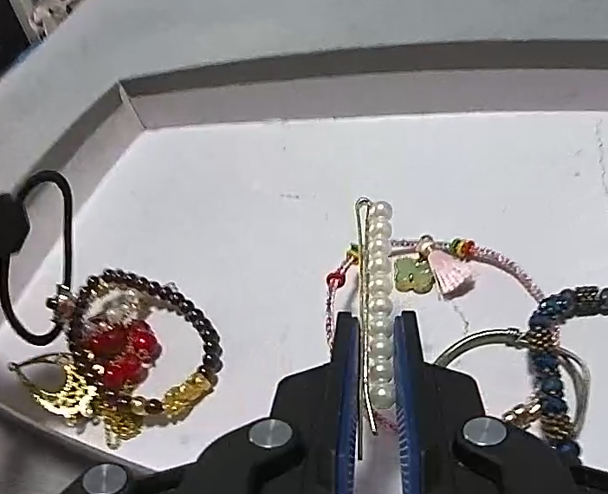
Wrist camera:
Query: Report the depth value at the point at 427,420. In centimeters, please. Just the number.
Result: 8.7
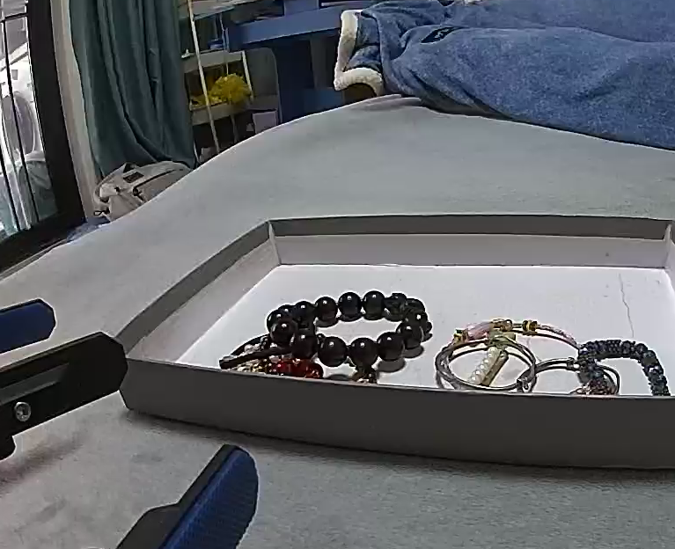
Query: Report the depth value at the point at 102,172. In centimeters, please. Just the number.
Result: 196.0
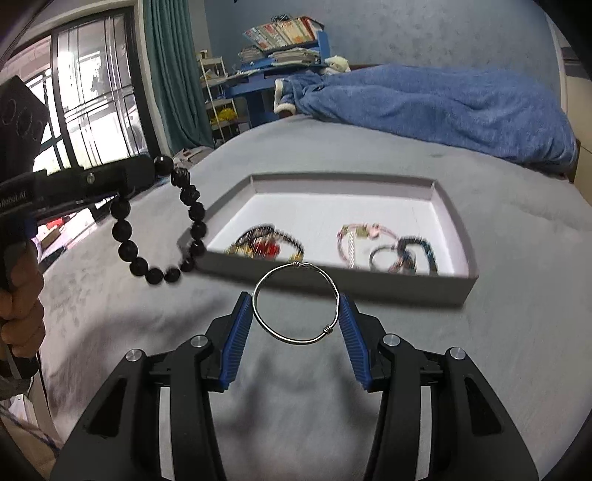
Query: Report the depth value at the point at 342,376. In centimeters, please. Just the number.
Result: 13.5
